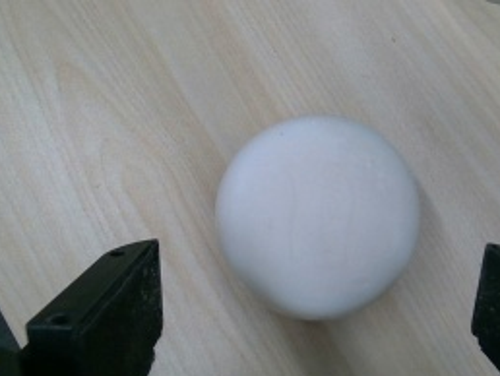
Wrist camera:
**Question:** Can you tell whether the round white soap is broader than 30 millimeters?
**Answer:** yes

